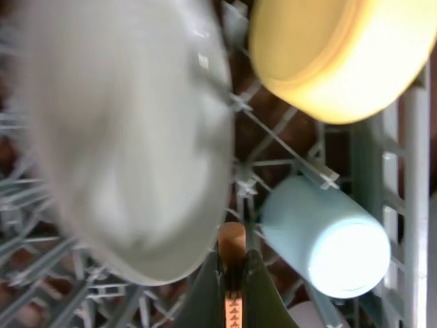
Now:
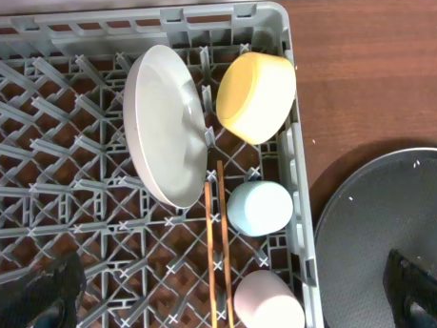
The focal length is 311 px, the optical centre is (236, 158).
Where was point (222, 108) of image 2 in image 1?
[267, 55]
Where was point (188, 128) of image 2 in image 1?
[201, 82]
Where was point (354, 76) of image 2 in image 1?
out of view
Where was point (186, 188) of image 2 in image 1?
[201, 203]
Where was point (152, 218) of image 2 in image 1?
hidden
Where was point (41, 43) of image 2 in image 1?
out of view
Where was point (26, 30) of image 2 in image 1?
out of view
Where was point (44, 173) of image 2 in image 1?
out of view
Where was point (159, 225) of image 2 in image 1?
hidden
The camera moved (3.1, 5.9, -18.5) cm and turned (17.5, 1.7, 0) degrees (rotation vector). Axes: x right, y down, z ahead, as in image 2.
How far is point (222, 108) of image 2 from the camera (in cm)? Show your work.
In image 1: (267, 55)
Lens distortion: small
Without the rotation = (267, 55) rotated by (-17.5, -1.7, 0) degrees = (256, 154)
Shift in y = 154 - 108 = 46 px
Pixels from centre = 154 - 158 = -4 px
Depth = (focal length * move down - pixels from centre * move ahead) / shift = (311 * 5.9 - (-4) * (-18.5)) / 46 = (1834.9 - 74) / 46 = 1760.9 / 46 = 38.3 cm
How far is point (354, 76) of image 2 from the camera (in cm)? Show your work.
In image 1: out of view, so can't triangulate
Depth by eye ≈ 49.4 cm
